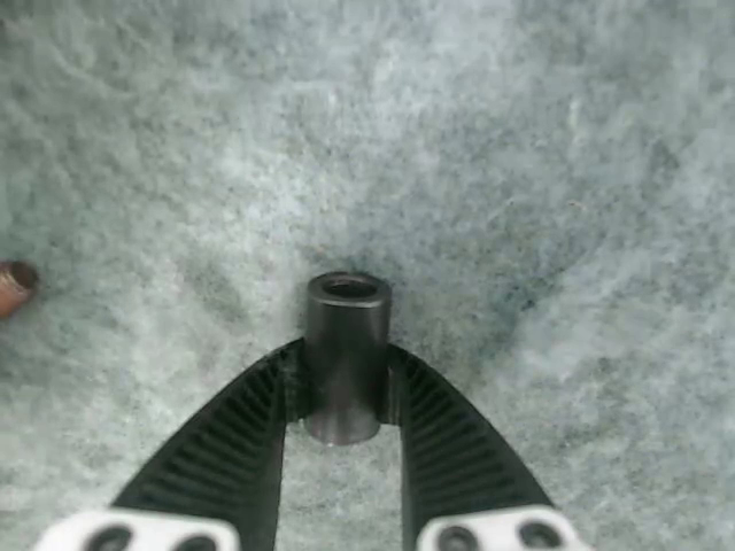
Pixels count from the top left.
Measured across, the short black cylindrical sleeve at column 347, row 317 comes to 0.017 m.
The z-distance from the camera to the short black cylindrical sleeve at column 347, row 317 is 0.102 m.
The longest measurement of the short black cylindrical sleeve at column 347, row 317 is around 0.038 m.
